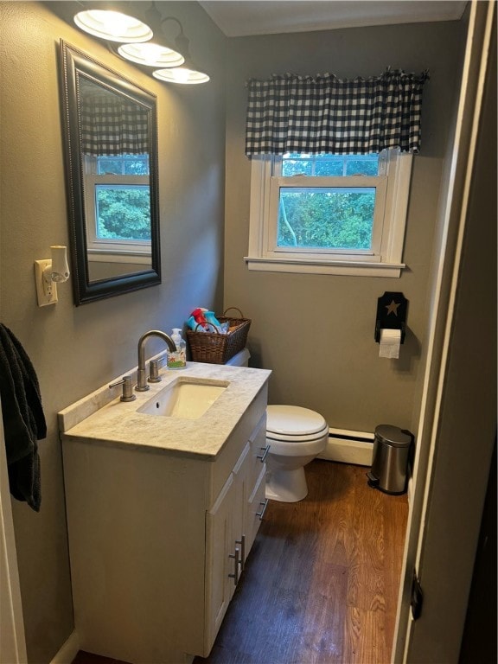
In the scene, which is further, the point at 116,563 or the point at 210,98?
the point at 210,98

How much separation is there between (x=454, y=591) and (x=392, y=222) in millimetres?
2346

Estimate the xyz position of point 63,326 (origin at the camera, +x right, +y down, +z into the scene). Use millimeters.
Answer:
(-589, -18, 1458)

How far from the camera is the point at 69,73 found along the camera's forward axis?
1378mm

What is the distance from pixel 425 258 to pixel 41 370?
2168 mm

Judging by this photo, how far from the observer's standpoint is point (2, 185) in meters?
1.17

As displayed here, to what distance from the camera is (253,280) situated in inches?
117

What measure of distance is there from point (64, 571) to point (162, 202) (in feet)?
4.96

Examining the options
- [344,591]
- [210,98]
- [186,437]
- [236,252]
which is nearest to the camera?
[186,437]

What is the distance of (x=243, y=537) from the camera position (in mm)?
1831

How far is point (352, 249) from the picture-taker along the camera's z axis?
2.83 meters

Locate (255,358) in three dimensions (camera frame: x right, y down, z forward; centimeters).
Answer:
(4, 18, 310)

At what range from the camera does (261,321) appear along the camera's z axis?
9.95ft

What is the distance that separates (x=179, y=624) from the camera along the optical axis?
153 centimetres

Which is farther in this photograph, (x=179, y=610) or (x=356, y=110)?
(x=356, y=110)

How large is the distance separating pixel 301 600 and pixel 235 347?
126cm

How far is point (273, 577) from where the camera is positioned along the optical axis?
204 cm

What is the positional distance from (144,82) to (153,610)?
6.41 feet

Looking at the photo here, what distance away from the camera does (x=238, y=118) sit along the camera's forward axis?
2.78m

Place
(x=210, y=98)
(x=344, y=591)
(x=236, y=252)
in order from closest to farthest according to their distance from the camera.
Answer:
(x=344, y=591) < (x=210, y=98) < (x=236, y=252)

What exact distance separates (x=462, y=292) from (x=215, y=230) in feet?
7.66

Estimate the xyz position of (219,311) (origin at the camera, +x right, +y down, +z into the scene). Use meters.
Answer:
(-0.20, -0.13, 3.01)
